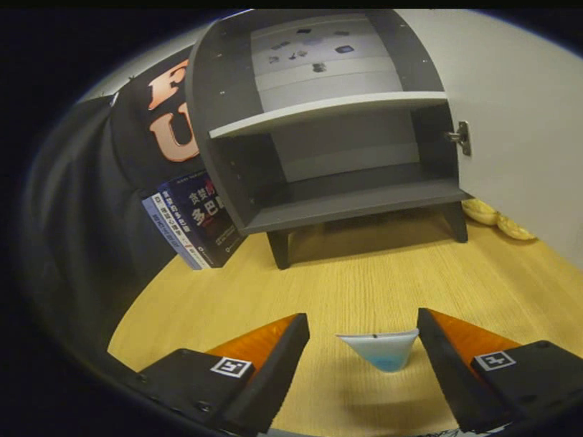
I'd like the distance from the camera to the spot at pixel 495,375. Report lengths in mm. About 38 millimeters from the camera.
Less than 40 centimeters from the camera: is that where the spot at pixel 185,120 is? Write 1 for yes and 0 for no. 0
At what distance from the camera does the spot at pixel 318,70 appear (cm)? It's 55.0 centimeters away.
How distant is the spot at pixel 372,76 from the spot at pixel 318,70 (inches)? I'd say 6.1 inches.
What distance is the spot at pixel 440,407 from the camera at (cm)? Approximately 12.1 centimeters.
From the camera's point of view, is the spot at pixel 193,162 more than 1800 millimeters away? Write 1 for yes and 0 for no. 0
